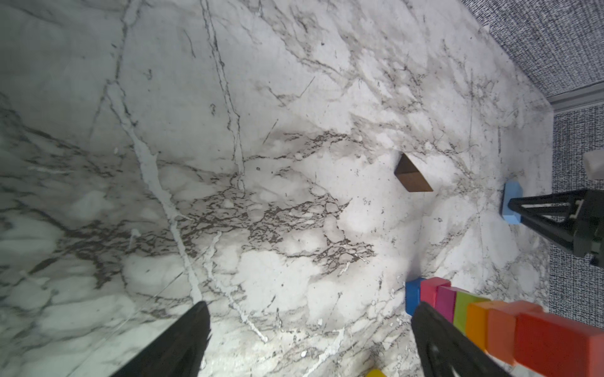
### If a person has spotted the red block seen at 558,346, is looking leftward in the picture the right advice for finding the brown block seen at 407,173?
yes

### A crop window is centered on the red block seen at 558,346. To re-center it on the brown block seen at 407,173, which way should it slide, right or left?
left

### Swiping the orange slab seen at 504,314 toward the gripper: left or right, from the camera's view?
left

### In a depth map from this camera where larger values mean farther, would the brown block seen at 407,173 have a smaller value than the red block seen at 558,346?
no

### If the camera faces along -z, as in OpenGL, which would have the larger z coordinate, the brown block seen at 407,173 or the red block seen at 558,346?
the red block

### If this photo were flipped upside down, would the orange slab seen at 504,314 appear below the brown block seen at 407,173?
no

